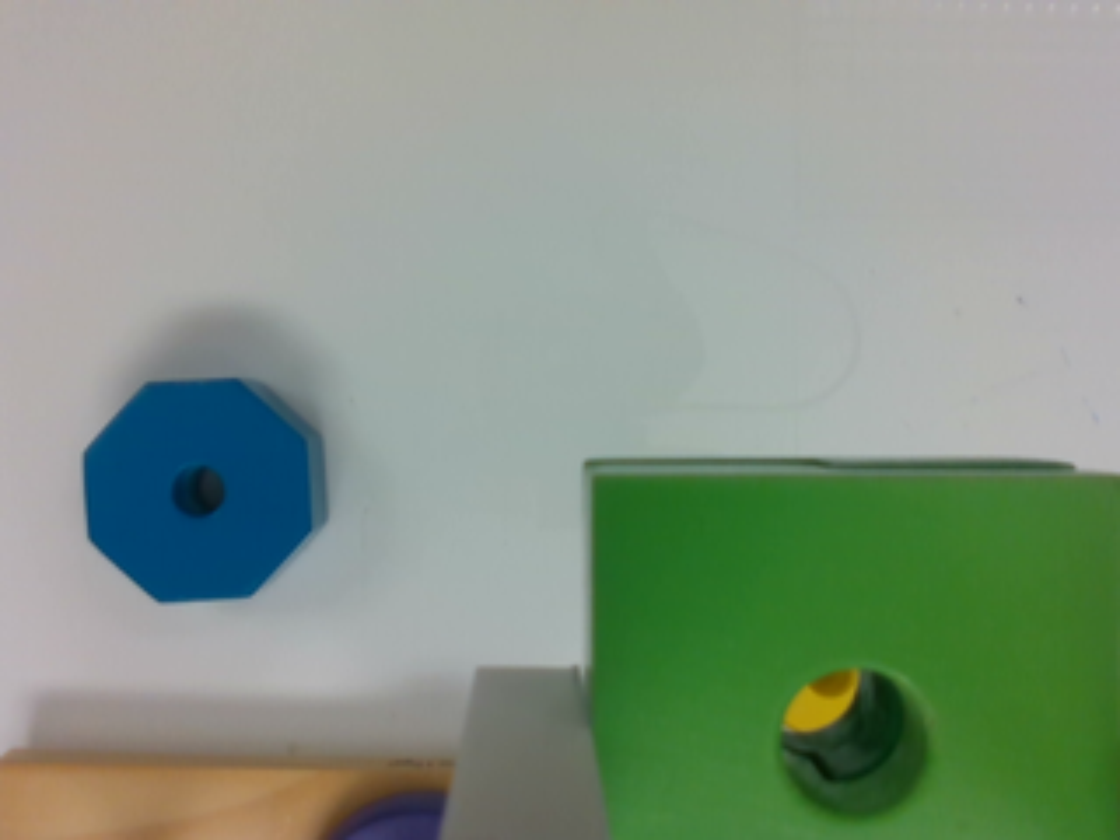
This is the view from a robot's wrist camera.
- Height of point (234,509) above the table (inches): 1.1
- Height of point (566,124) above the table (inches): 0.0
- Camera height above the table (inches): 14.7
